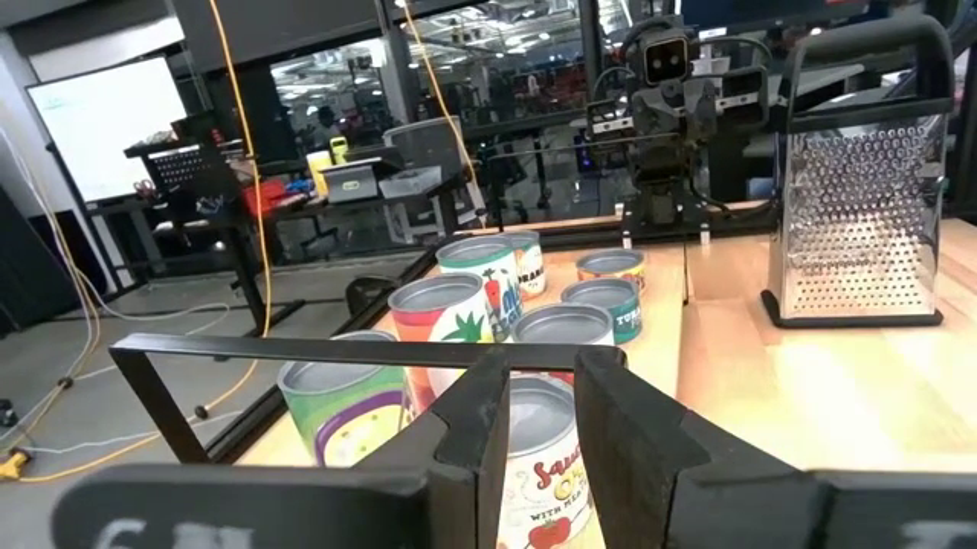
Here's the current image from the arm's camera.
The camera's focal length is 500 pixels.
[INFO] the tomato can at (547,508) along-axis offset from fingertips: 3 in
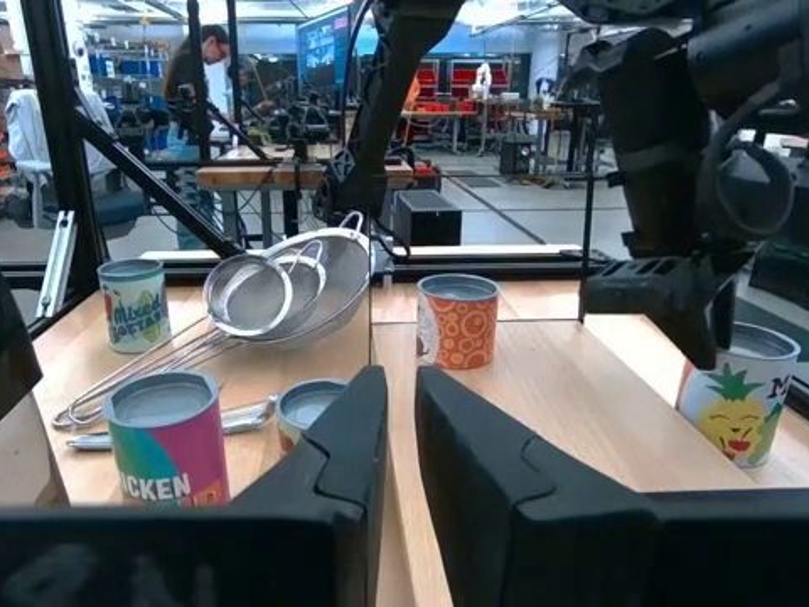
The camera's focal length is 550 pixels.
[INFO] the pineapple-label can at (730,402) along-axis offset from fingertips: 9 in
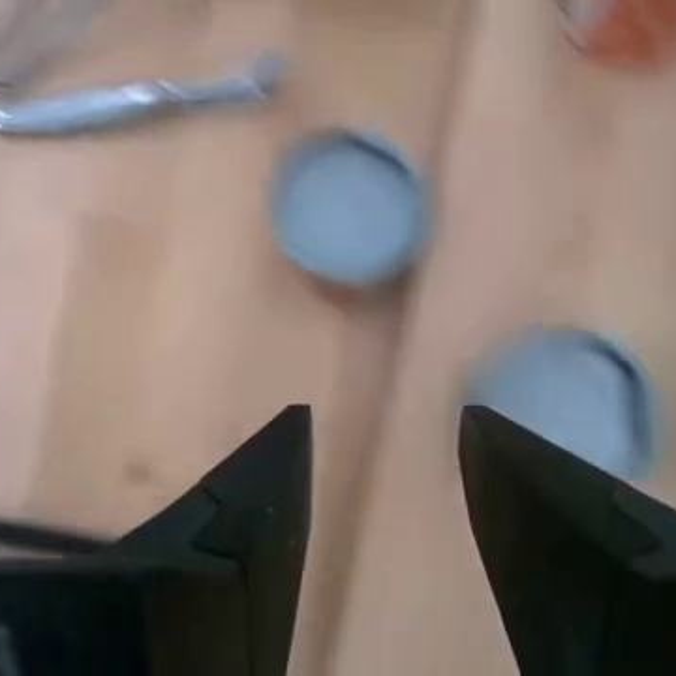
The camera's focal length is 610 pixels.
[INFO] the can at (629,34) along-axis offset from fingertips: 7 in
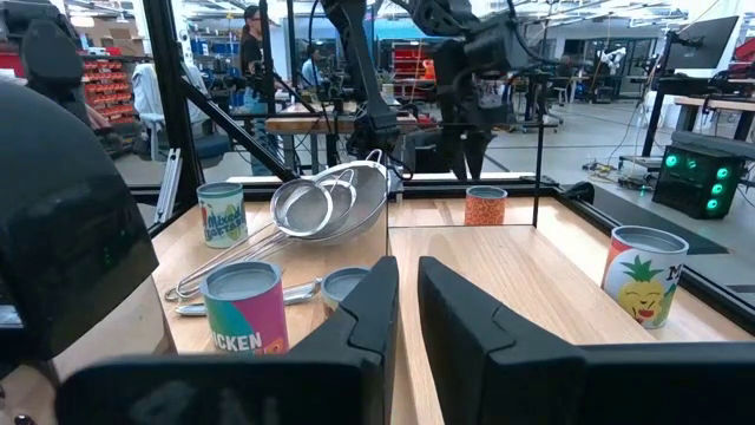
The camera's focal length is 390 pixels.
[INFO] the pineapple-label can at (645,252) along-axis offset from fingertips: 9 in
